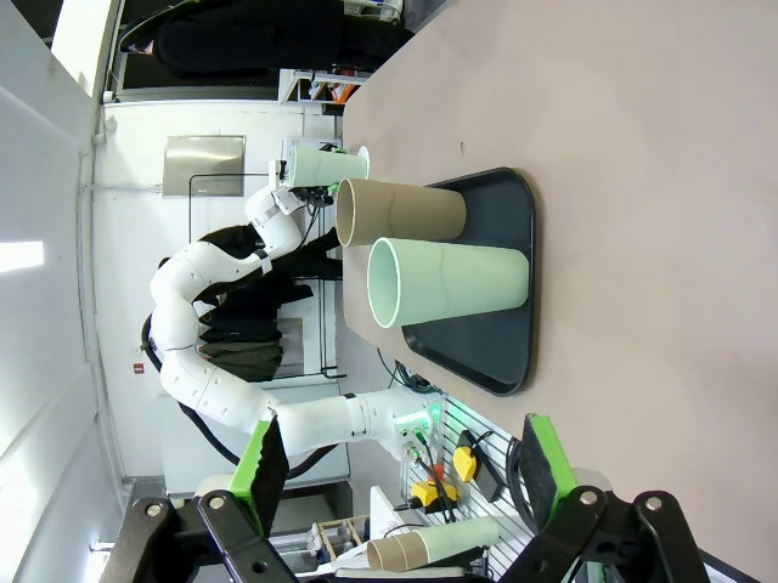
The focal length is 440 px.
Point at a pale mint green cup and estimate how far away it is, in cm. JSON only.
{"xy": [419, 279], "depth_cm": 39.2}
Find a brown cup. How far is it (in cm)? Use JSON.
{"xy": [373, 209], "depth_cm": 50.7}
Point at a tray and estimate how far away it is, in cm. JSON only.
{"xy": [484, 349], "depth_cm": 54.9}
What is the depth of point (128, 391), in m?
3.726
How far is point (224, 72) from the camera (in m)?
2.161
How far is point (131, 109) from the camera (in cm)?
341.1
